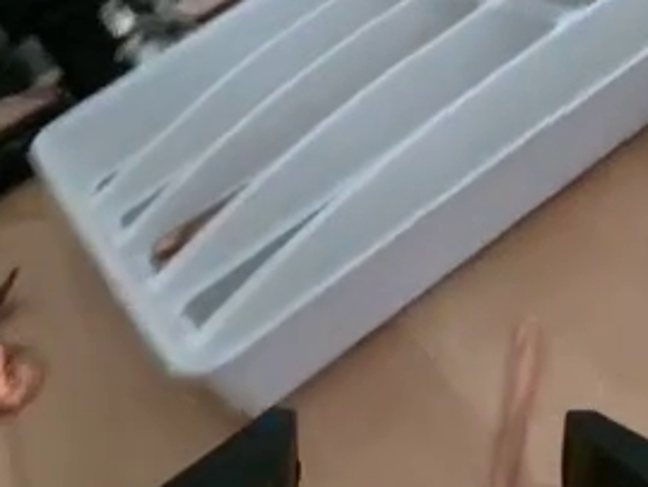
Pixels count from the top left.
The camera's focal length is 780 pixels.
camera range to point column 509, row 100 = 15.3 in
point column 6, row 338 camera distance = 18.2 in
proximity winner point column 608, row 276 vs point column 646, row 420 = point column 646, row 420
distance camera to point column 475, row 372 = 12.4 in
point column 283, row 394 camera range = 13.2 in
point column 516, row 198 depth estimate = 14.0 in
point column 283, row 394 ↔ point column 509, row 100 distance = 7.2 in
